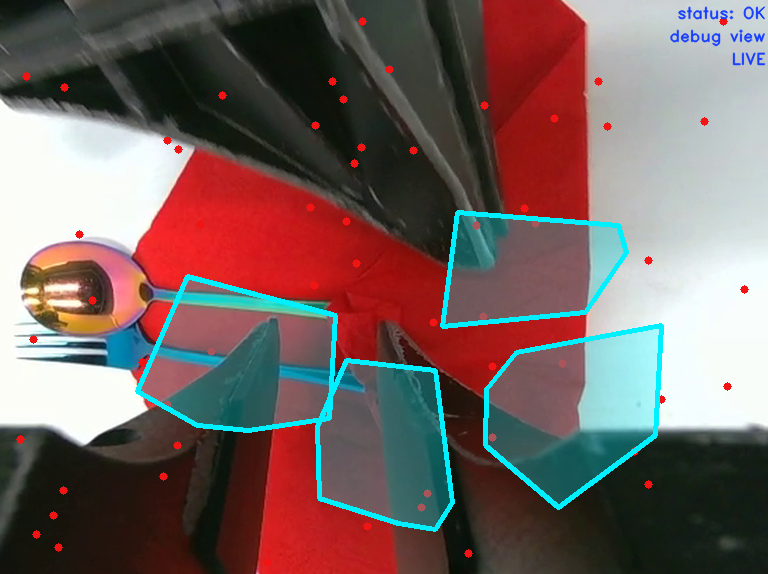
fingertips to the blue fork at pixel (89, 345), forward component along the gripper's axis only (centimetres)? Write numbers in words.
four centimetres
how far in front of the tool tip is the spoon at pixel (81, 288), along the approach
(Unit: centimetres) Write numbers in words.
five centimetres
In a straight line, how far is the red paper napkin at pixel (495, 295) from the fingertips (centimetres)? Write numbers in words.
five centimetres
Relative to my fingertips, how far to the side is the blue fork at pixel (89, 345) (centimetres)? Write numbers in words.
ten centimetres left
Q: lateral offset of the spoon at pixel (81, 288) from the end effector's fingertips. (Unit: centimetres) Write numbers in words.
nine centimetres left
